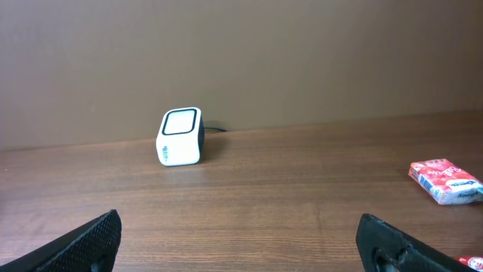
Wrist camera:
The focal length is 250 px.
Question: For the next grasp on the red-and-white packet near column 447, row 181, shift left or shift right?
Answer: right

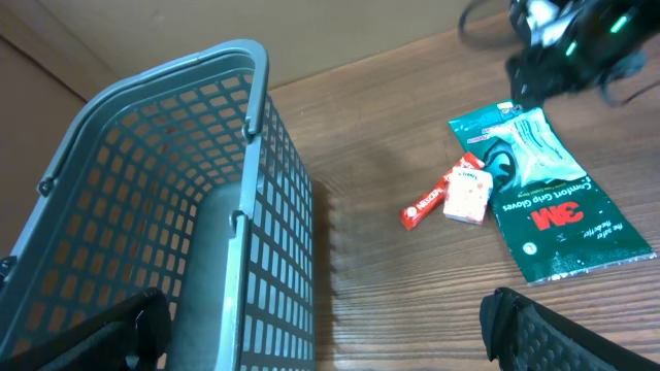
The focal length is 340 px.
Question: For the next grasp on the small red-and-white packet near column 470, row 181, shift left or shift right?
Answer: right

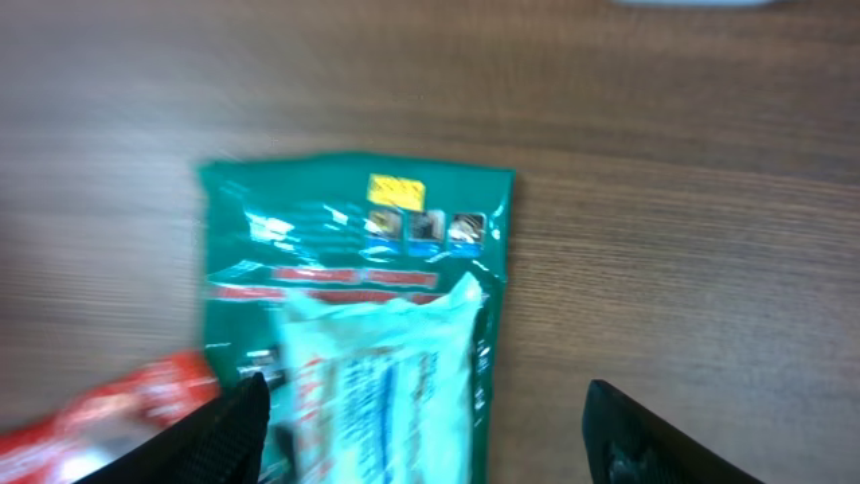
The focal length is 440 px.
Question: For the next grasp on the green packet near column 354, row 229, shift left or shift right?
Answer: left

